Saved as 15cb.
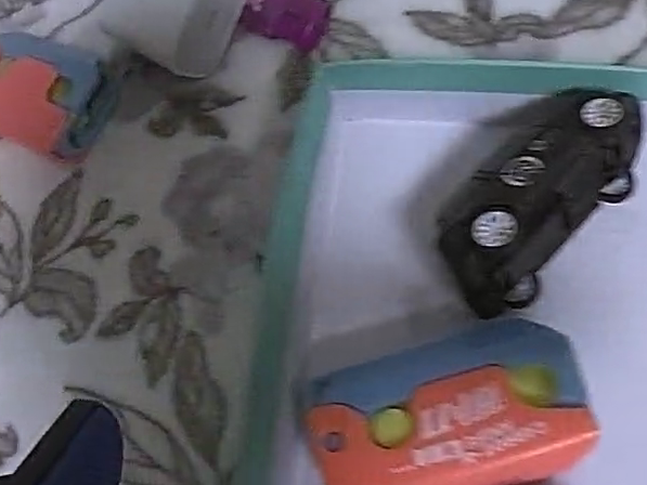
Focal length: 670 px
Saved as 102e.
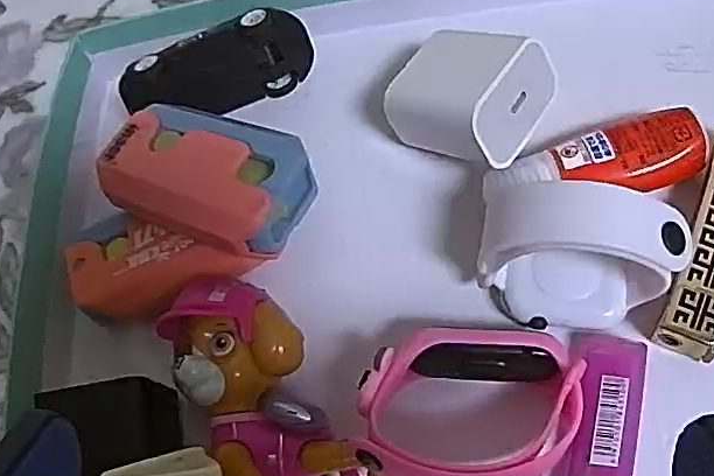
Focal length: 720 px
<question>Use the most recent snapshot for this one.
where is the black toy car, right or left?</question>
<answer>left</answer>
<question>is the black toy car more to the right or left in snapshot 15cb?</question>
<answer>right</answer>
